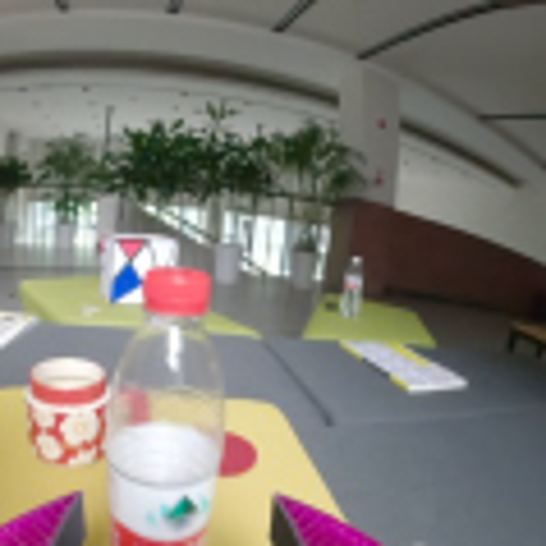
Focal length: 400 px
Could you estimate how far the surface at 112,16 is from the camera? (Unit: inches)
141.6 inches
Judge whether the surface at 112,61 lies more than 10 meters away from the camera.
no
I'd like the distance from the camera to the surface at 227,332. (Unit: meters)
1.079 meters
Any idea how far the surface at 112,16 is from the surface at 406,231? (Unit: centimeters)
454.4 centimeters
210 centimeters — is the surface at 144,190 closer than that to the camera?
no
